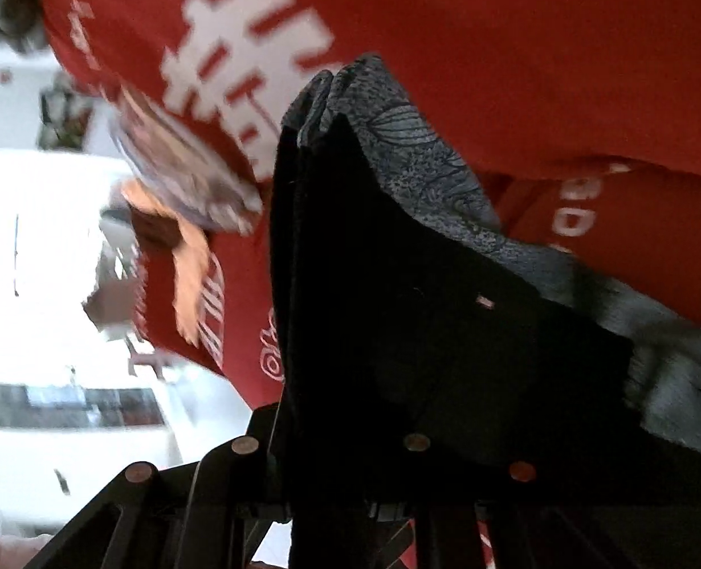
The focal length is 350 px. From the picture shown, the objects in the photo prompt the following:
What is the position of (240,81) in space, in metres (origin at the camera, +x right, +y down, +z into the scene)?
(-0.123, -0.235, 0.341)

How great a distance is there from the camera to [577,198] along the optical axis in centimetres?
26.1

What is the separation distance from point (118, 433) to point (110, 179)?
239.3 cm

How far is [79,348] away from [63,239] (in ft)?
3.694

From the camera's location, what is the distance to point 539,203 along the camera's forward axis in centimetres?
29.4

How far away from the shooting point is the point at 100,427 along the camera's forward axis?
257.8cm

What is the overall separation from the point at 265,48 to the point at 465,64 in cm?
18.1

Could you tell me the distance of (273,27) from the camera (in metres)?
0.231

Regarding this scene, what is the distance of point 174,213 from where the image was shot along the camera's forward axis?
0.750 m

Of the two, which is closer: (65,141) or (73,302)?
(65,141)

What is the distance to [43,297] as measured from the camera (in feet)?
7.723

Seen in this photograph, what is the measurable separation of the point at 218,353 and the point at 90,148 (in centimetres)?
236.9

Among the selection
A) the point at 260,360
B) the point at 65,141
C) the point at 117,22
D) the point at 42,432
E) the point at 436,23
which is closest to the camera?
the point at 436,23

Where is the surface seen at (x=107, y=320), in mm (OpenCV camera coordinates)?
(-2219, 332, 2656)

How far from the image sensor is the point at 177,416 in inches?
114.78

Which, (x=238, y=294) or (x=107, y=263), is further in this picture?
(x=107, y=263)

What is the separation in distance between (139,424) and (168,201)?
316.1 cm

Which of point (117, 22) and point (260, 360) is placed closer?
point (117, 22)

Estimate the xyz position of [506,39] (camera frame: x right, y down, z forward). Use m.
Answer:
(0.094, -0.143, 0.155)

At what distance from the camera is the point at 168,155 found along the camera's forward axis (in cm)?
50.9

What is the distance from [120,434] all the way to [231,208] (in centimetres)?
326.6

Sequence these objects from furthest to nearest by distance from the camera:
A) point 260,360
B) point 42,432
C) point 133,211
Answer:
point 42,432
point 133,211
point 260,360

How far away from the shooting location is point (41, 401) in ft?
7.595
